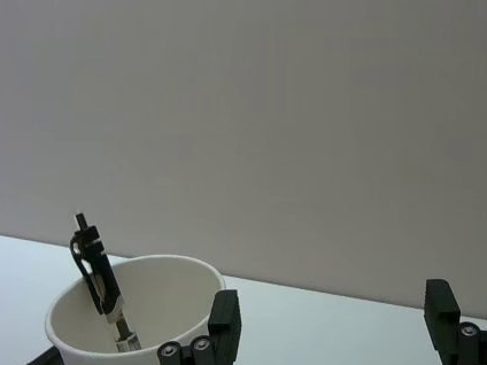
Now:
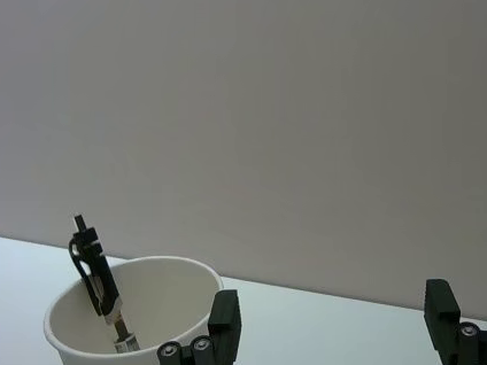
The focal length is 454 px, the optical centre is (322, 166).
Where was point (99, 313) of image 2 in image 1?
[100, 312]
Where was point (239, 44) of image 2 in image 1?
[241, 42]
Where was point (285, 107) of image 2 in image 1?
[286, 106]
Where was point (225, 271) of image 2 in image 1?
[227, 269]
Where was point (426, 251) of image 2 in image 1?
[427, 251]
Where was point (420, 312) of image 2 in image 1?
[420, 311]
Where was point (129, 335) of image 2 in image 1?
[130, 334]
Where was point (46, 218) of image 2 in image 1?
[47, 216]
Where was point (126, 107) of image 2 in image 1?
[128, 105]
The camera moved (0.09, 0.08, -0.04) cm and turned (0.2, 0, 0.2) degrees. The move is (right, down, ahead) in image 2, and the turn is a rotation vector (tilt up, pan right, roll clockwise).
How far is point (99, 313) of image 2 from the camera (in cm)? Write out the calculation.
Same point in image 1: (100, 312)
Lens distortion: small
Corrected for the turn = (100, 312) rotated by (-0.2, 0, -0.2) degrees = (100, 315)
Disparity in y = 315 - 313 = 2 px, too small to triangulate
Estimated depth: about 26.0 cm
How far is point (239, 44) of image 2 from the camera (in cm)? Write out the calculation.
Same point in image 1: (241, 42)
Lens distortion: small
Corrected for the turn = (241, 42) rotated by (-0.2, 0, -0.2) degrees = (241, 44)
Disparity in x = 241 - 239 = 2 px, too small to triangulate
Estimated depth: about 37.7 cm
